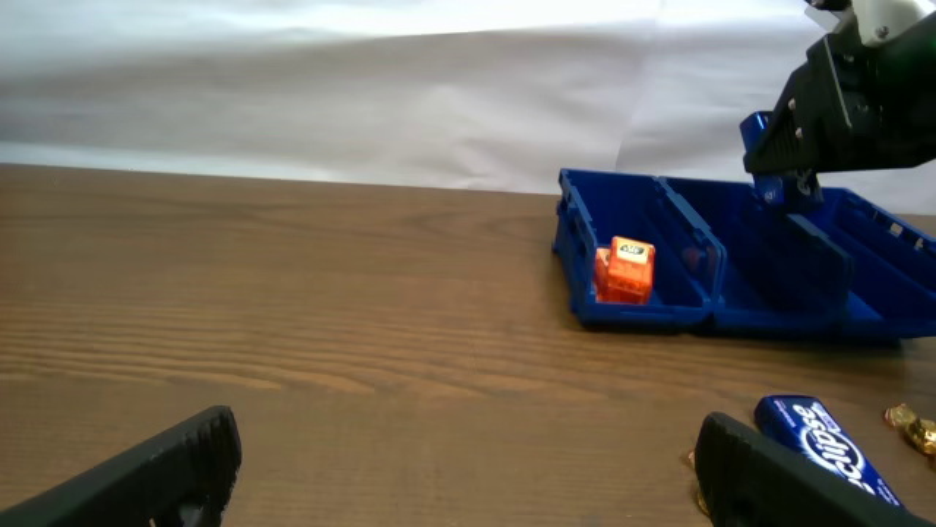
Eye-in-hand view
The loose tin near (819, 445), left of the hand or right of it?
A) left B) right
B
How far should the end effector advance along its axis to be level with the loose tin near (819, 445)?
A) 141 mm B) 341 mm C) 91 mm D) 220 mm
A
